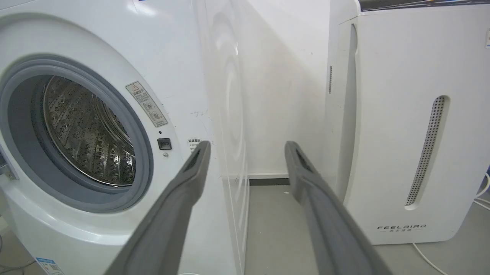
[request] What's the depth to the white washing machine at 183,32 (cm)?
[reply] Around 24.9 cm.
